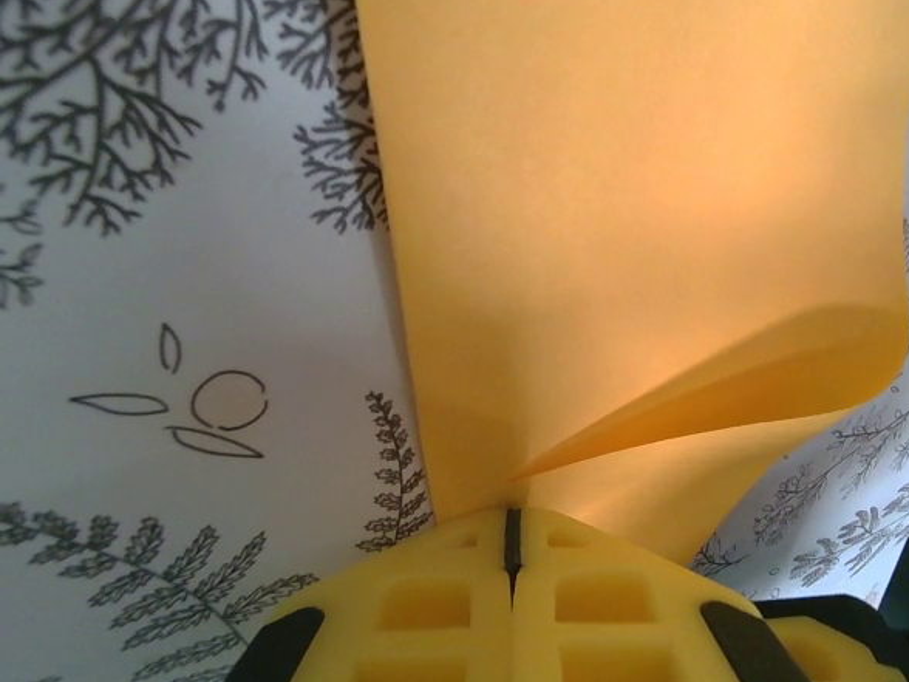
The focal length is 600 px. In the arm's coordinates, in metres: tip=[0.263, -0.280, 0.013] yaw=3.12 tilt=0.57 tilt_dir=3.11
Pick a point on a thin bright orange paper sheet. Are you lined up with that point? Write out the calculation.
Thin bright orange paper sheet: pixel (643, 141)
Spot straight below the gripper: (506, 531)
Gap right in the picture ≈ 0.021 m
Gap up in the picture ≈ 0.057 m
Picture right, in the arm's axes = (cos(yaw), sin(yaw)) = (cos(3.12), sin(3.12)) = (-1.000, 0.022)
Picture up, in the arm's axes = (-sin(yaw), cos(yaw)) = (-0.022, -1.000)
Move = gap right · picture right + gap up · picture up = 0.021 · (-1.000, 0.022) + 0.057 · (-0.022, -1.000) = (-0.022, -0.057) m
New position = tip + move = (0.263, -0.280) + (-0.022, -0.057) = (0.241, -0.337) m
Length of the move = √((-0.022)² + (-0.057)²) = 0.061 m
Lined up (within 0.02 m)? 0.061 ≥ 0.02, so no
